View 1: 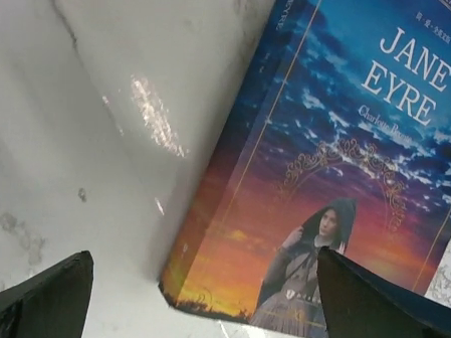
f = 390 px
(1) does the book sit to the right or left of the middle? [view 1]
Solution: Right
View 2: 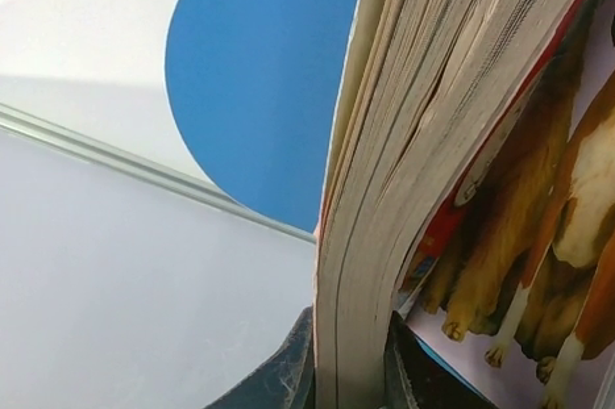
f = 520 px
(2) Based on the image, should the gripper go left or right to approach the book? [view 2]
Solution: Right
